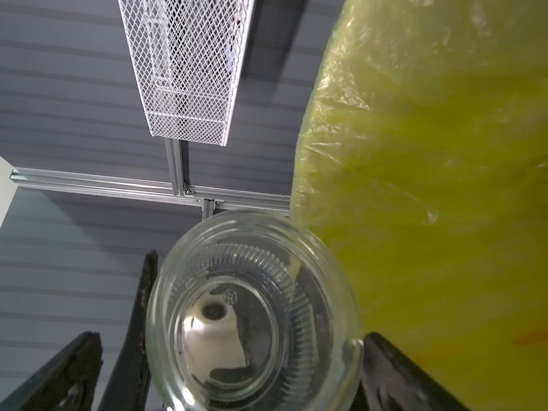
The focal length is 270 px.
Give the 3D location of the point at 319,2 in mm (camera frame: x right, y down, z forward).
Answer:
(53, -230, 328)

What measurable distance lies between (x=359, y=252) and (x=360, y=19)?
0.489ft

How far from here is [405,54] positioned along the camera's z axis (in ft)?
0.575

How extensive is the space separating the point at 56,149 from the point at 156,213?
0.940 ft

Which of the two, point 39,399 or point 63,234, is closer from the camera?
point 39,399

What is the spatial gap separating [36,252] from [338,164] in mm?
786

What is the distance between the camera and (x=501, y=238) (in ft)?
0.695

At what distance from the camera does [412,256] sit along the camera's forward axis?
0.212m

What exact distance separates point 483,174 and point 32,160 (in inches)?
34.70

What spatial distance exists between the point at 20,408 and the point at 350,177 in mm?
217

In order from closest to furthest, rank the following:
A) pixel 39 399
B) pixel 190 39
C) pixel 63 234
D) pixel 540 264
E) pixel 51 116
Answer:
pixel 39 399 < pixel 540 264 < pixel 190 39 < pixel 51 116 < pixel 63 234

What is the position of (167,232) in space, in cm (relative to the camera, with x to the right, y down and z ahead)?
(-30.6, 7.1, 71.9)

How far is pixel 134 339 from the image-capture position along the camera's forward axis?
0.301 feet

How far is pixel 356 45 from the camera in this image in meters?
0.186

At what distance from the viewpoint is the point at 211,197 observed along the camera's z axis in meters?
0.765

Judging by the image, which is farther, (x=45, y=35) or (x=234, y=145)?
(x=234, y=145)

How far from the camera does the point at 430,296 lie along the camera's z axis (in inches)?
7.69

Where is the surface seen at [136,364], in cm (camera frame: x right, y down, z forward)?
(-4.9, 5.2, 8.9)

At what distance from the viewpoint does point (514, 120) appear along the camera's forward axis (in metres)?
0.196

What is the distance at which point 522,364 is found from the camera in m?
0.159

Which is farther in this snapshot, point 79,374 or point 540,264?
point 540,264

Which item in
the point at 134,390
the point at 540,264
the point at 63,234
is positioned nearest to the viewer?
the point at 134,390

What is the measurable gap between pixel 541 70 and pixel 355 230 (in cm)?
12.8
